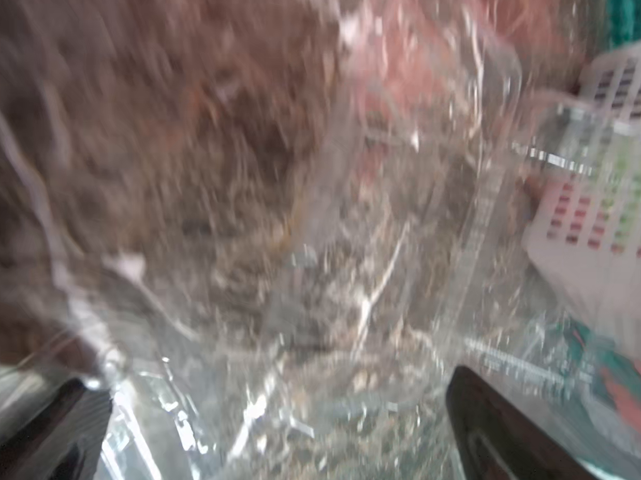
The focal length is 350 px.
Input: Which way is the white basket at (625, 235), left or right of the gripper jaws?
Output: Right
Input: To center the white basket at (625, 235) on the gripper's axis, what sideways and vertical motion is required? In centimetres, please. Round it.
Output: Right: 26 cm, down: 5 cm
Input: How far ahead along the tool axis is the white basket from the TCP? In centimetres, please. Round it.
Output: About 15 cm
